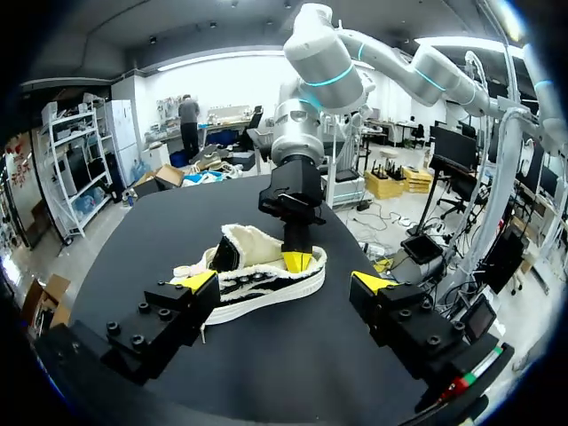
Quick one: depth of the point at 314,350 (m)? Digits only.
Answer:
0.192
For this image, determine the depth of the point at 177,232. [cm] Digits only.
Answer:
41.5
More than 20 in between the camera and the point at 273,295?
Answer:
Nope
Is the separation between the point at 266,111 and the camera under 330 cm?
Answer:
Nope
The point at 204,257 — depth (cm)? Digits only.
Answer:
23.3
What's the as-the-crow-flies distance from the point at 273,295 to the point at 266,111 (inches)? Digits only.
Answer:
186.9
